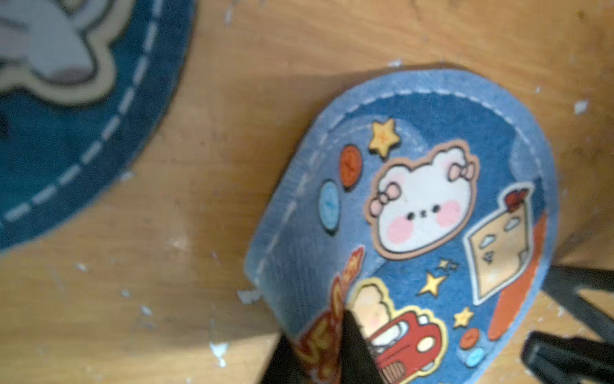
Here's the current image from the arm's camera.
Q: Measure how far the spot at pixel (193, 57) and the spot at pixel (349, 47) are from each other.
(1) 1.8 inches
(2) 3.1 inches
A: (1)
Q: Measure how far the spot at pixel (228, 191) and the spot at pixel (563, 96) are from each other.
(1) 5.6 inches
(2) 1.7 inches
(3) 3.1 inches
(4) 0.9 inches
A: (1)
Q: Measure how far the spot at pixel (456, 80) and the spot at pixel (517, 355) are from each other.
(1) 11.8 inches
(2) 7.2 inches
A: (2)
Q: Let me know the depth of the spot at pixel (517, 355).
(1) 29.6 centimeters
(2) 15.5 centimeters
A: (2)
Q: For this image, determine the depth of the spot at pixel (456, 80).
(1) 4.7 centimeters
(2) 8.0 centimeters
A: (2)
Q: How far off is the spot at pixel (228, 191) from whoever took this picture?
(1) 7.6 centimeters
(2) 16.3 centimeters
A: (1)
